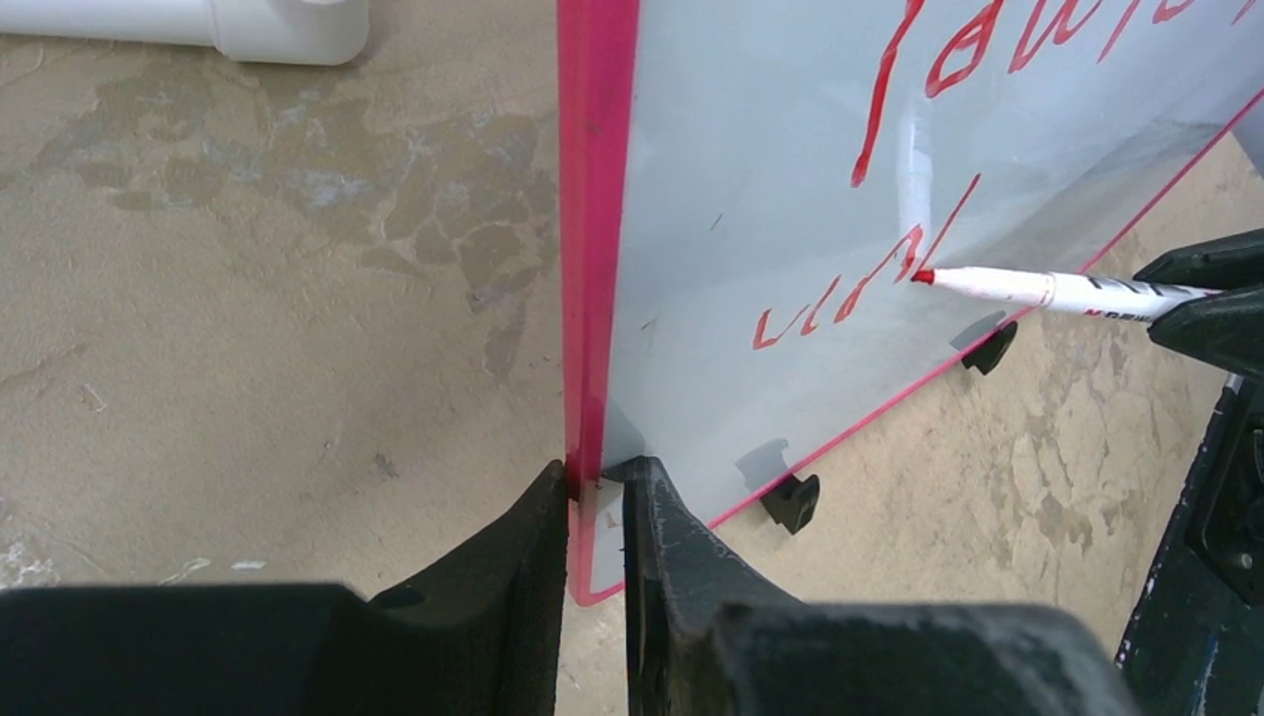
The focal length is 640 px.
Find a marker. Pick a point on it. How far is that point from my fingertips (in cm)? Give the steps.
Where the fingertips would meet: pixel (607, 469), depth ≈ 14.8 cm
Marker: pixel (1060, 291), depth ≈ 16.4 cm
Forward = object depth - fingertip depth = 16.4 - 14.8 = 1.6 cm
Right of the fingertips ≈ 11.6 cm
Down from the fingertips ≈ -4.3 cm
Straight-line distance = √(forward² + right² + down²) = √(1.6² + 11.6² + (-4.3)²) = 12.5 cm
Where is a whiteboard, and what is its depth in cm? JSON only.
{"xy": [823, 145], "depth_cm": 9.6}
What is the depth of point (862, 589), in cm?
30.9
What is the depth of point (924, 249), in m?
0.155
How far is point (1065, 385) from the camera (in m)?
0.392
